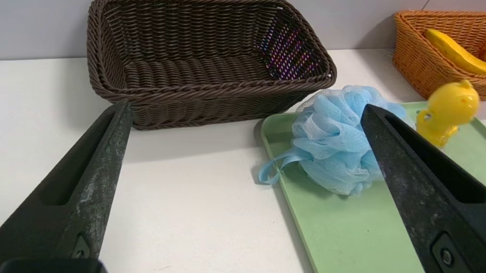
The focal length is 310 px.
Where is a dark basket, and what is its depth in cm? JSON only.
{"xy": [204, 90], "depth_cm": 33.1}
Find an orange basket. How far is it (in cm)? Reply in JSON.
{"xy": [424, 62], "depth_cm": 51.0}
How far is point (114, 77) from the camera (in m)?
0.387
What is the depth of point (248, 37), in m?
0.514
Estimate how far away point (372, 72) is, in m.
0.574
